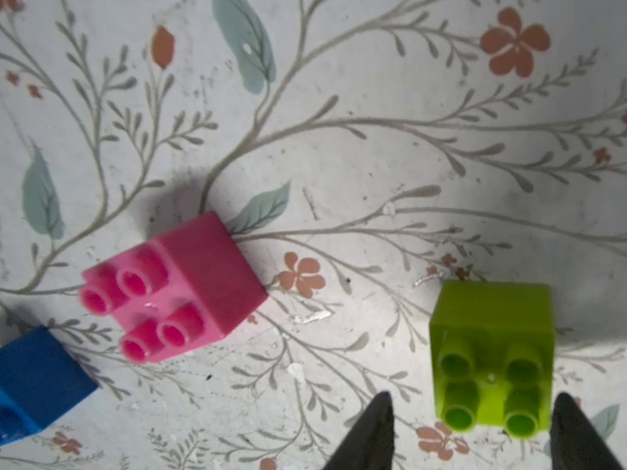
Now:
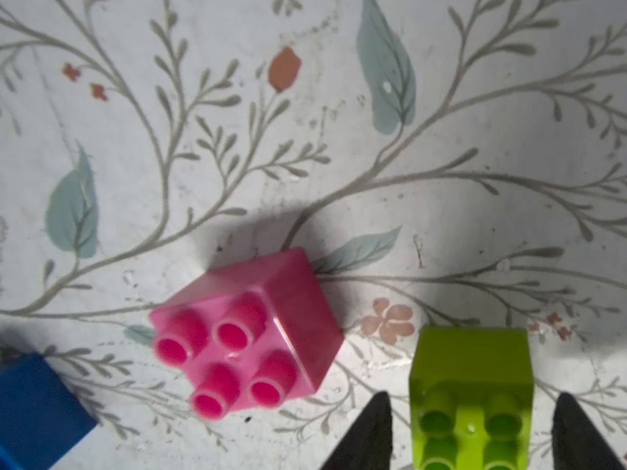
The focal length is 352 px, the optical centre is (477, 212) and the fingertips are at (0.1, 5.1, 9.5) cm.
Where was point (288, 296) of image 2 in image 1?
[187, 249]
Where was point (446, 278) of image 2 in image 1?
[341, 227]
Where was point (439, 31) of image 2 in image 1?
out of view
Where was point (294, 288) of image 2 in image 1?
[195, 242]
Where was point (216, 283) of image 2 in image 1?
[137, 245]
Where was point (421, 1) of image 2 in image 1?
out of view
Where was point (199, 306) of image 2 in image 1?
[114, 262]
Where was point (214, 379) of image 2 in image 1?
[141, 329]
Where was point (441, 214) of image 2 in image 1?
[321, 164]
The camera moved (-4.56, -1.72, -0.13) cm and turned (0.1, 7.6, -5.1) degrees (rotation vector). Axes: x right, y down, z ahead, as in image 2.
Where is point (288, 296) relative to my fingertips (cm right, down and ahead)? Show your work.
In image 1: (187, 249)
Lens distortion: small
Corrected for the turn = (187, 249) rotated by (-0.1, -7.6, 5.1) degrees = (96, 223)
Shift in x = 96 - 288 = -192 px
Pixels from centre = 96 - 477 = -381 px
Depth = (focal length * move right - pixels from centre * move ahead) / shift = (352 * (-4.56) - (-381) * (-0.13)) / (-192) = (-1605.12 - 49.53) / (-192) = -1654.65 / (-192) = 8.6 cm
Right of the camera: about -4.6 cm
Down from the camera: about 1.9 cm
From the fingertips = (right, down, depth) - fingertips = (-4.6, 1.9, 8.6) - (0.1, 5.1, 9.5) = (-4.7, -3.2, -0.9) cm
Between the fingers? no
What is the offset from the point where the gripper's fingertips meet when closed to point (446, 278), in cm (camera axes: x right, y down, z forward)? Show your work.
In image 1: (341, 227)
Lens distortion: small
Corrected for the turn = (341, 227) rotated by (-0.1, -7.6, 5.1) degrees = (283, 213)
Shift in x = 283 - 446 = -163 px
Pixels from centre = 283 - 477 = -194 px
Depth = (focal length * move right - pixels from centre * move ahead) / shift = (352 * (-4.56) - (-194) * (-0.13)) / (-163) = (-1605.12 - 25.22) / (-163) = -1630.34 / (-163) = 10.0 cm
Right of the camera = (x - centre x) * depth / focal length = (446 - 477) * 10.0 / 352 = -0.9 cm
Down from the camera = (y - centre y) * depth / focal length = (278 - 212) * 10.0 / 352 = 1.9 cm
From the fingertips = (right, down, depth) - fingertips = (-0.9, 1.9, 10.0) - (0.1, 5.1, 9.5) = (-1.0, -3.2, 0.5) cm
Between the fingers? no
